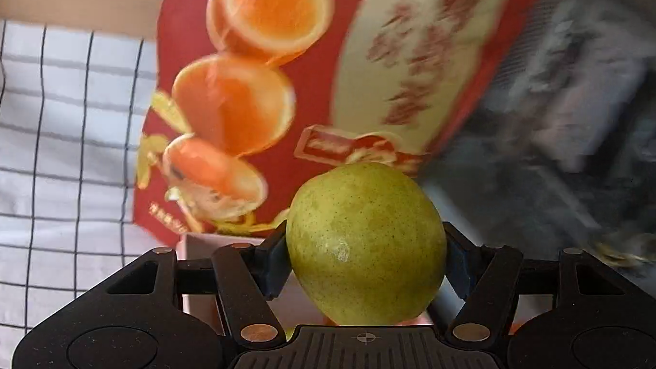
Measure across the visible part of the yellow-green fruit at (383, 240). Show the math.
Actual span ≈ 5.1 cm
Edges: (292, 264), (442, 225)
Span in pixels = sqrt((442 - 292)^2 + (264 - 225)^2) = 155 px
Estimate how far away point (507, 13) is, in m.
0.271
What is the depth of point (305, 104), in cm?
24.2
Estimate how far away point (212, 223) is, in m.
0.270
